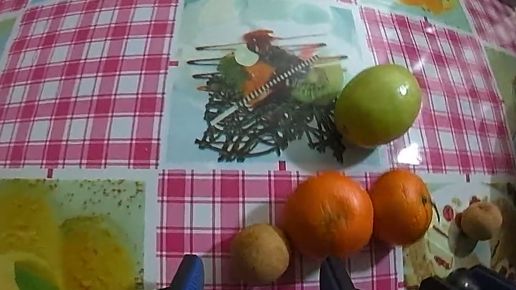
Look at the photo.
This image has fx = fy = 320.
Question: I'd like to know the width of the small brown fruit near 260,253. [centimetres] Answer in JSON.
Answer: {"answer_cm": 2.5}

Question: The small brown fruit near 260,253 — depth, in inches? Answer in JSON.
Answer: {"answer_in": 5.0}

